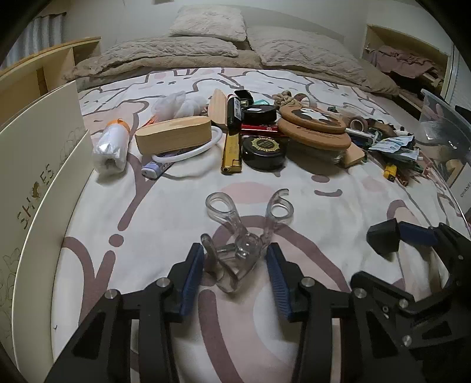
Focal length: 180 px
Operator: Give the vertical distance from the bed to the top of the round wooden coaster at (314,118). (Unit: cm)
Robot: Its top is 4.4 centimetres up.
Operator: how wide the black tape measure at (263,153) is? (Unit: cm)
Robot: It measures about 4.6 centimetres.
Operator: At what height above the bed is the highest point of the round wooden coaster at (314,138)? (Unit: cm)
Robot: It reaches 3.7 centimetres.
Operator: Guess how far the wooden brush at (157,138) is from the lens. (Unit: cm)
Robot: Around 16.4 centimetres.
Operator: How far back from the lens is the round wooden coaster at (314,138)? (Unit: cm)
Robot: Around 16.8 centimetres.
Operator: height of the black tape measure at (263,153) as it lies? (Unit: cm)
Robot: It's 1.6 centimetres tall.
